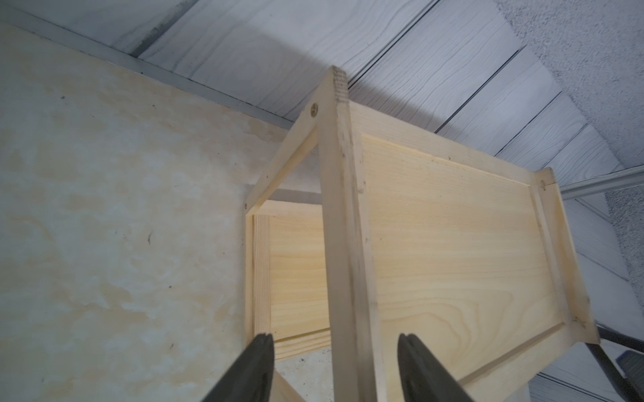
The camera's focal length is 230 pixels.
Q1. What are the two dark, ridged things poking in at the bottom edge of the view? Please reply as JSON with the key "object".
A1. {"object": "gripper fingers"}

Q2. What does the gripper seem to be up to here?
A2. Handling a wooden frame or shelf

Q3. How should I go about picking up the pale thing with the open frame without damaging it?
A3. Grip it gently by a solid edge bar and keep it level so the thin panel isn't stressed.

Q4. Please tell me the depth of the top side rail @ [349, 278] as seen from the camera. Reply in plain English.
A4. The top side rail @ [349, 278] appears at a camera distance of 0.092 meters.

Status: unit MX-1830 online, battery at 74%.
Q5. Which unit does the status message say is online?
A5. MX-1830

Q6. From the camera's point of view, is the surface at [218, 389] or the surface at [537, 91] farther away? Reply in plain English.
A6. Seen from the camera, of the surface at [537, 91] and the surface at [218, 389] the further one is the surface at [537, 91].

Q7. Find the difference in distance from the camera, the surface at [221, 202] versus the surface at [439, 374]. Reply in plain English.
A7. Along the optical axis, the surface at [221, 202] is offset behind the surface at [439, 374] by 0.218 meters.

